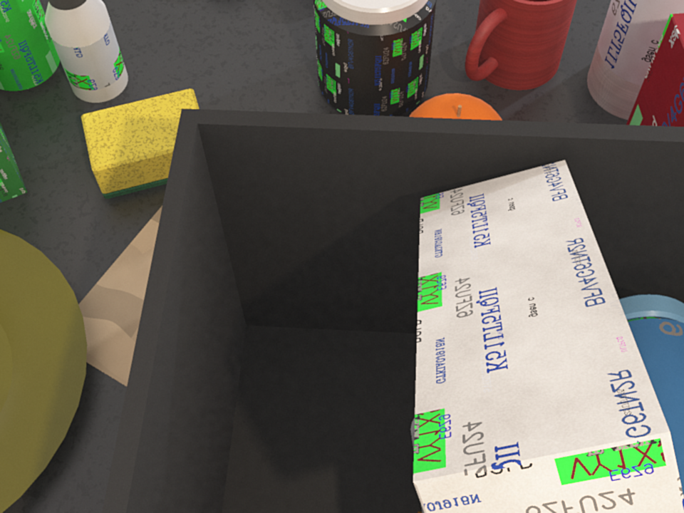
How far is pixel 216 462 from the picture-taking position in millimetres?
524

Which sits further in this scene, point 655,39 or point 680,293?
point 655,39

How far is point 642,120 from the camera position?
600 millimetres

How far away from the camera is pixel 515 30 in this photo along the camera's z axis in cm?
67.4

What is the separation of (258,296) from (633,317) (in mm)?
232

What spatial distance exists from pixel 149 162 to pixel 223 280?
173 mm

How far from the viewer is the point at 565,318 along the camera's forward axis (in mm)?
304

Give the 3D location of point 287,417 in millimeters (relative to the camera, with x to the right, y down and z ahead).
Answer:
(-35, 104, 584)

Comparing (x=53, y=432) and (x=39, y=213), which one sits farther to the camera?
(x=39, y=213)

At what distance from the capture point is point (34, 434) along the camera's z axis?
0.570 metres

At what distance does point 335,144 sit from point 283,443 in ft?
0.732

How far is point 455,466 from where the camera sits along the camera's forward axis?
0.834ft

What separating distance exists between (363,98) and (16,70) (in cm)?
27.5

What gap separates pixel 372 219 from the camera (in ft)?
1.623

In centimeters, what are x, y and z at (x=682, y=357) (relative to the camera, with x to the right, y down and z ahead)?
(17.5, 5.2, 46.1)

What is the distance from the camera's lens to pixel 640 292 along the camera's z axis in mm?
546

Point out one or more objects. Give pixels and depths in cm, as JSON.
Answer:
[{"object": "sponge", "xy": [135, 142], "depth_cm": 65.8}]

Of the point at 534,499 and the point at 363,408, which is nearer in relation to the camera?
the point at 534,499
